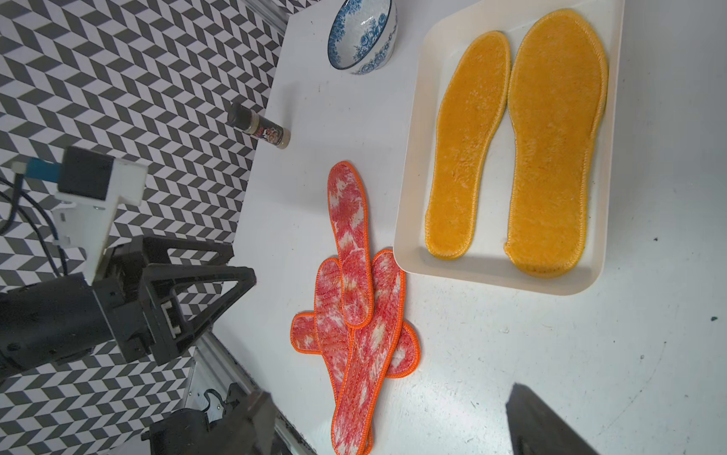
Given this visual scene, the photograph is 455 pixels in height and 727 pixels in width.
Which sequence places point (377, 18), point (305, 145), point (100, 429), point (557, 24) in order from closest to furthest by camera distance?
1. point (557, 24)
2. point (377, 18)
3. point (305, 145)
4. point (100, 429)

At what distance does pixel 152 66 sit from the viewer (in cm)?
54.9

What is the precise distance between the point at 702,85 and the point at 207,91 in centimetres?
73.8

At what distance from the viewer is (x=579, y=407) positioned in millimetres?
217

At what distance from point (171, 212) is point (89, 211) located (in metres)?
0.46

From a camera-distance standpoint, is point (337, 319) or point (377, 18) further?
point (377, 18)

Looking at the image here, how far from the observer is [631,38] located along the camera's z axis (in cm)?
23.9

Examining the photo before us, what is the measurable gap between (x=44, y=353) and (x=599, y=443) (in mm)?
413

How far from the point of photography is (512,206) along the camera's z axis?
0.26 metres

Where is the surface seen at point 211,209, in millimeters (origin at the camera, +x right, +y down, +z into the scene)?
(-357, -37, 671)

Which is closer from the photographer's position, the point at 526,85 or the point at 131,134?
the point at 526,85

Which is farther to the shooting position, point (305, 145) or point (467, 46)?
point (305, 145)

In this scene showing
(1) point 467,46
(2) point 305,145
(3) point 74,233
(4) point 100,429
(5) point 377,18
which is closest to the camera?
(3) point 74,233

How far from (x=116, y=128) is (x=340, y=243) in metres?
0.48

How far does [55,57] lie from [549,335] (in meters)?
0.76

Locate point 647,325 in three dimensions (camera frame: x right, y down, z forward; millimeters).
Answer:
(208, 67, 202)

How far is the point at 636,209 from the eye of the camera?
0.711 ft

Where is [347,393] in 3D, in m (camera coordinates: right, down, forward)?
(-0.020, 0.194, 0.348)

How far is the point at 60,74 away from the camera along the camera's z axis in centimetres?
46.8

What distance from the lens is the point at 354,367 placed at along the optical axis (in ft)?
1.14

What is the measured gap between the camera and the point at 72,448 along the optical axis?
55.7cm

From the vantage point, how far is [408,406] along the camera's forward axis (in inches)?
12.16

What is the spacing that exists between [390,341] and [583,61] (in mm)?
313
